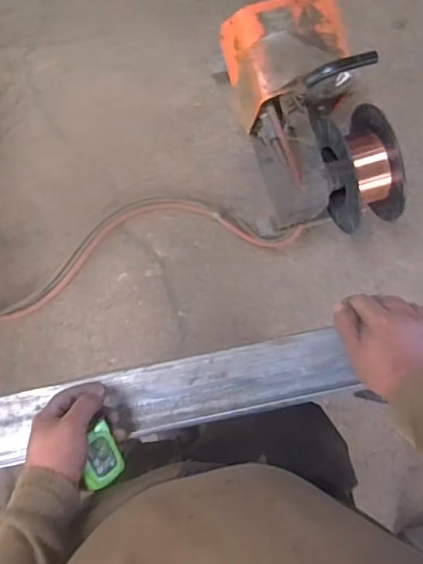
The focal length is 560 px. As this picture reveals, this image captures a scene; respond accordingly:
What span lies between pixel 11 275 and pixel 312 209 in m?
0.783

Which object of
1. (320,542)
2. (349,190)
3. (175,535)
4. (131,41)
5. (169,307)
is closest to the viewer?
(320,542)

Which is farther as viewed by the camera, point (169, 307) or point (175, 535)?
point (169, 307)

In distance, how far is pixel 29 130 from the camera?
4.889 feet

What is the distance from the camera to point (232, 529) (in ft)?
1.174

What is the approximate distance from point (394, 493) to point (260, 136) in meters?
0.956

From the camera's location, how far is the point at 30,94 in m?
1.503

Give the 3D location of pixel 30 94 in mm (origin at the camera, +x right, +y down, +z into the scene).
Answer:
(-499, -516, 1503)

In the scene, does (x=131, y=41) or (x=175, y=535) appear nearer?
(x=175, y=535)

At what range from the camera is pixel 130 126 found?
1369 mm

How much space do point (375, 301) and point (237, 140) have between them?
0.924 m

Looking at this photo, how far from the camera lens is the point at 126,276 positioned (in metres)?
1.427

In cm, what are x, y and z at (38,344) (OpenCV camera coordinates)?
(-44.4, 16.1, 140.6)

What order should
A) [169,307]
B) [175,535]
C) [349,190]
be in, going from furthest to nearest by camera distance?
[169,307] > [349,190] > [175,535]

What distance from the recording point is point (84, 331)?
1395mm

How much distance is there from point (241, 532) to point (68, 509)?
0.813ft

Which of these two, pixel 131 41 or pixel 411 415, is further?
pixel 131 41

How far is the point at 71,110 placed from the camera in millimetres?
1374

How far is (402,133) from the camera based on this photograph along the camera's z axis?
1.615 metres

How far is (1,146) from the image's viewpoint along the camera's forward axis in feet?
4.816

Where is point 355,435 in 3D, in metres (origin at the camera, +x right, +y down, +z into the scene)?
(0.377, 0.403, 1.483)

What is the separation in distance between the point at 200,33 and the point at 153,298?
27.58 inches

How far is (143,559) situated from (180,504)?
0.053 metres
